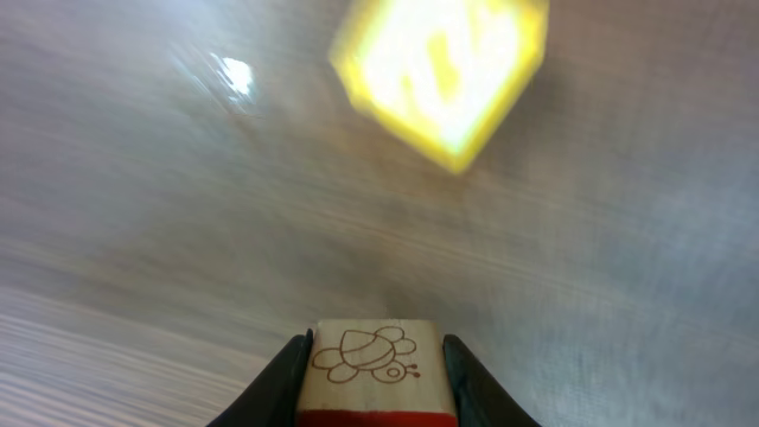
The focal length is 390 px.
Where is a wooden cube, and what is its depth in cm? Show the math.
Position in the image: (375, 381)
Opposite edges: (306, 373), (446, 373)
Apparent size = 446 - 306 = 140 px
Physical size ≈ 2.8 cm
Distance from the camera = focal length × physical size / apparent size = 390 × 2.8 / 140 = 7.8 cm
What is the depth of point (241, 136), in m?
0.122
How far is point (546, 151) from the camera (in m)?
0.113
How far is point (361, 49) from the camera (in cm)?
11.1
